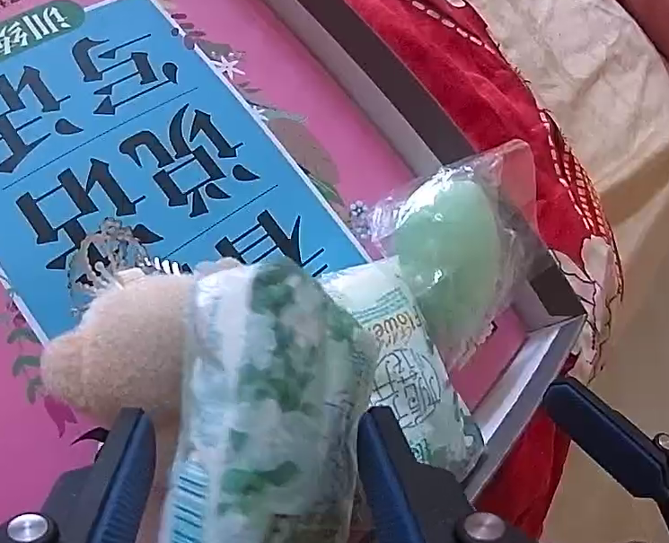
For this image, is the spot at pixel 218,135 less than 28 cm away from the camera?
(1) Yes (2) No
1
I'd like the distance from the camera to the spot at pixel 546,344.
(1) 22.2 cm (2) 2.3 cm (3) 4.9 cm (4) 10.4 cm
1
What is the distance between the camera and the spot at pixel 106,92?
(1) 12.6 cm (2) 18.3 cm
2
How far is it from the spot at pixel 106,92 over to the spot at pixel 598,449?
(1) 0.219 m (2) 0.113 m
1
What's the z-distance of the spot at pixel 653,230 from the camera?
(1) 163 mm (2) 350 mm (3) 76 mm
2
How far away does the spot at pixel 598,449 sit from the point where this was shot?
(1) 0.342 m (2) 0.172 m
2
